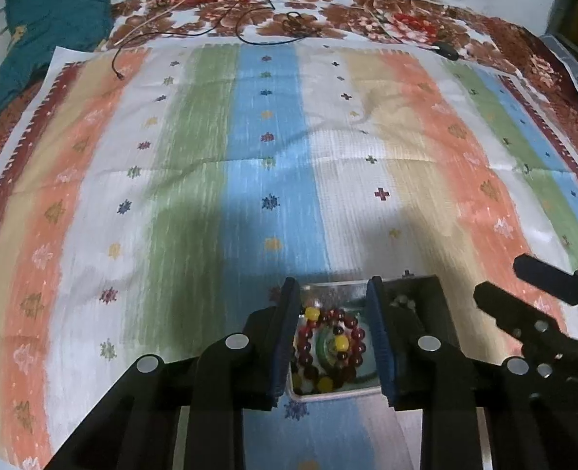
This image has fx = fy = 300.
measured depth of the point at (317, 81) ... 501mm
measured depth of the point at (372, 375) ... 251mm
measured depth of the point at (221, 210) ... 347mm
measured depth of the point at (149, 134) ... 409mm
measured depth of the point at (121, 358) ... 246mm
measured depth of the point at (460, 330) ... 276mm
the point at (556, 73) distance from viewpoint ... 643mm
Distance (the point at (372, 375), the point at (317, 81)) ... 487mm
